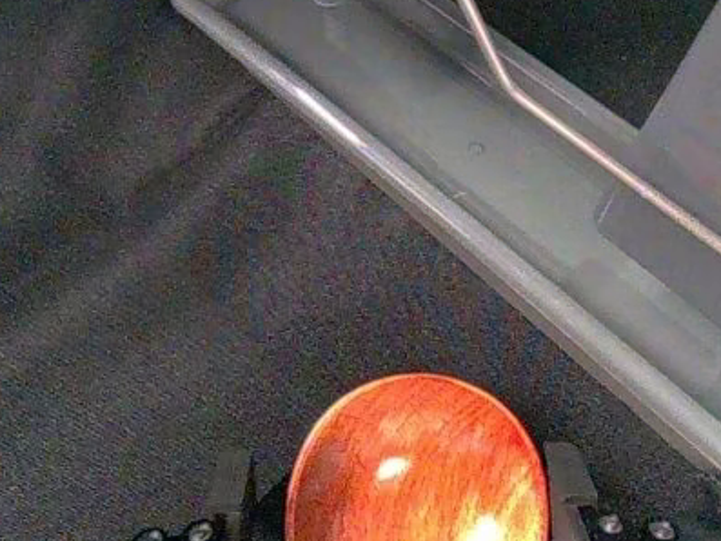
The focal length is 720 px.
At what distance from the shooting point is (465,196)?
0.715ft

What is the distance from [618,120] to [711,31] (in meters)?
0.116

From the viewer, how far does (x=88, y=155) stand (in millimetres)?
229

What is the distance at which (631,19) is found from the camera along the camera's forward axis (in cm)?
26.2

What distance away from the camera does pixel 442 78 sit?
0.775 feet

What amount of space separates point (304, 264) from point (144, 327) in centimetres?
5.0

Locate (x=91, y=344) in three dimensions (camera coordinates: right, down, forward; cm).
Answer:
(-7.6, 2.1, 20.4)

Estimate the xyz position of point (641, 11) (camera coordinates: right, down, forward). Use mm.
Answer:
(107, -98, 264)

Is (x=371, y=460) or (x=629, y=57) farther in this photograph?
(x=629, y=57)

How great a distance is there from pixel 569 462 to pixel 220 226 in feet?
0.391

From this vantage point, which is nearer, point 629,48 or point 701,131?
point 701,131

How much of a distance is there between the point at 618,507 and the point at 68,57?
0.738 ft

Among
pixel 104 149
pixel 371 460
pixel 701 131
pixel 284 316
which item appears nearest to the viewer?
pixel 701 131

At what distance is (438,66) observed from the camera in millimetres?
238

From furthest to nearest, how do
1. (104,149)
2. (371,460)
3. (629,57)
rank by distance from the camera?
(629,57), (104,149), (371,460)

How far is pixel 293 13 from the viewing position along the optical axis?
243 millimetres

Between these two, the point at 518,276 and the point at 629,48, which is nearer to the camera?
the point at 518,276

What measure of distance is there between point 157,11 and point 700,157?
19.8cm

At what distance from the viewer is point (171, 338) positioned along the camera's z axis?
20.5 centimetres

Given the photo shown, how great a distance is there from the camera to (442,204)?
208 millimetres

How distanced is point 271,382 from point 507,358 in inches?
2.62

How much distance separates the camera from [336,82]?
0.763ft

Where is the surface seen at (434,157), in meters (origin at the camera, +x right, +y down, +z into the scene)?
(0.023, -0.036, 0.224)
